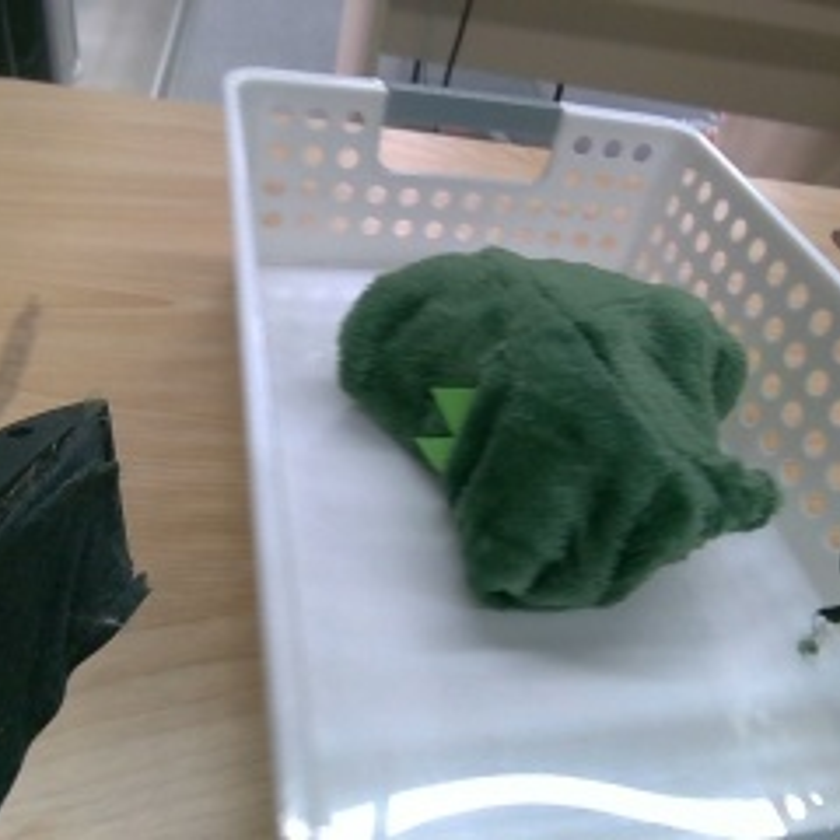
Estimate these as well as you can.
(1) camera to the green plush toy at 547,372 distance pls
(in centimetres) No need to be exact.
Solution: 22 centimetres
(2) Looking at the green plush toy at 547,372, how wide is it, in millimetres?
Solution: 107 millimetres
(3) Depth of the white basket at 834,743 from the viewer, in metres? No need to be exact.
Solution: 0.22 metres
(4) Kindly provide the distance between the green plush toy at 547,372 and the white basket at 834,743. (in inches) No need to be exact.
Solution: 6 inches
